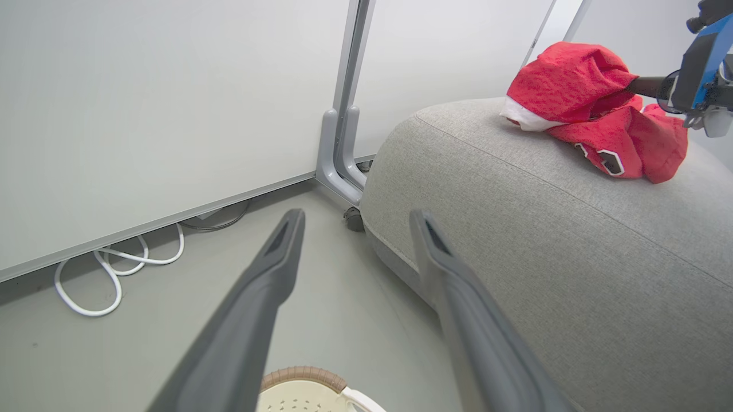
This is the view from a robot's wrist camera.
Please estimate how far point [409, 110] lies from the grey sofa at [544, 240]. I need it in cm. 64.6 centimeters
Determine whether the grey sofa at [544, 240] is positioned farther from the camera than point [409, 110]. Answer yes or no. No
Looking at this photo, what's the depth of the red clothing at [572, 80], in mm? 331 millimeters
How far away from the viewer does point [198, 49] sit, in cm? 39.0 centimeters
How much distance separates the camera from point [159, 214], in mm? 480 millimeters
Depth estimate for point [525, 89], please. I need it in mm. 361 millimeters
